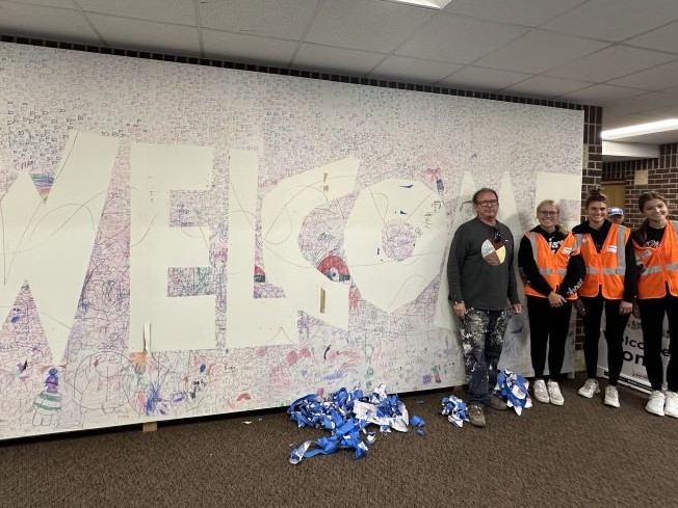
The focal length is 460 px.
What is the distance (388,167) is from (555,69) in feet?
3.94

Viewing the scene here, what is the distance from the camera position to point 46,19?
2243mm

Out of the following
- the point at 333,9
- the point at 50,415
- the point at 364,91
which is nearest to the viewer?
the point at 333,9

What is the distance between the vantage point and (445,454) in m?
2.58

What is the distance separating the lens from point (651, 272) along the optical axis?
3.21 metres

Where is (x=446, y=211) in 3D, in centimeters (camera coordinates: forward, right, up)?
(332, 78, 31)

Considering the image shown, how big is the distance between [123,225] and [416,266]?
1.93 meters

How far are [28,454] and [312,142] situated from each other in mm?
2415

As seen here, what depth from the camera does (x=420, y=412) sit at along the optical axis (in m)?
3.09

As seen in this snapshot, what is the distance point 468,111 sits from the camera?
3.35 meters

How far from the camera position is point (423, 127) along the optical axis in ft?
10.6

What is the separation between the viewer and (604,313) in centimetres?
367

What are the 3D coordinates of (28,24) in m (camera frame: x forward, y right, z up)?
(2.31, -1.59, 1.18)

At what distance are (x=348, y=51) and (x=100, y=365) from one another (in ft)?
7.62

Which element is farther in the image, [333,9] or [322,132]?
[322,132]

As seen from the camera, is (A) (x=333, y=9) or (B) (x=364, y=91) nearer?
(A) (x=333, y=9)

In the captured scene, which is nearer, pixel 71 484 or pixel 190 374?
pixel 71 484

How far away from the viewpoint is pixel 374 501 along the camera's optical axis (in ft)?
7.04

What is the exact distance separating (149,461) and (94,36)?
2320mm

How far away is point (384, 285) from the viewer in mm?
3191

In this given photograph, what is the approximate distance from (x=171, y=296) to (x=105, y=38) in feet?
4.88

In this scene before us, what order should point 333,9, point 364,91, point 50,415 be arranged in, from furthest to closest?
point 364,91
point 50,415
point 333,9

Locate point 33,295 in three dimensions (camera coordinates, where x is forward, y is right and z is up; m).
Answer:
(2.49, -1.69, -0.23)
